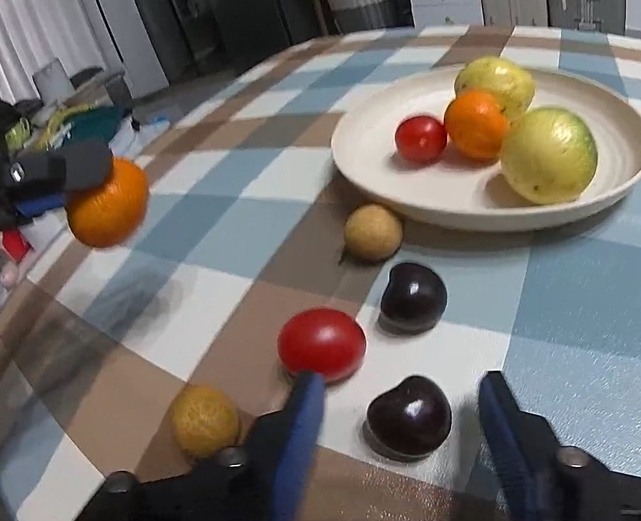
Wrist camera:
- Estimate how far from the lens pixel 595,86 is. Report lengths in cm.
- Around 22.3 cm
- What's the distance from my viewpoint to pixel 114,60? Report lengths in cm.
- Around 304.8 cm
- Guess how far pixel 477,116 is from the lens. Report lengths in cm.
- Around 20.5 cm
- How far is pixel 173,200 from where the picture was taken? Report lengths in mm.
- Around 331 mm
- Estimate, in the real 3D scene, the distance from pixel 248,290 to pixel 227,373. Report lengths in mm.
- Around 51 mm
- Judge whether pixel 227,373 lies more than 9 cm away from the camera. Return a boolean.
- True
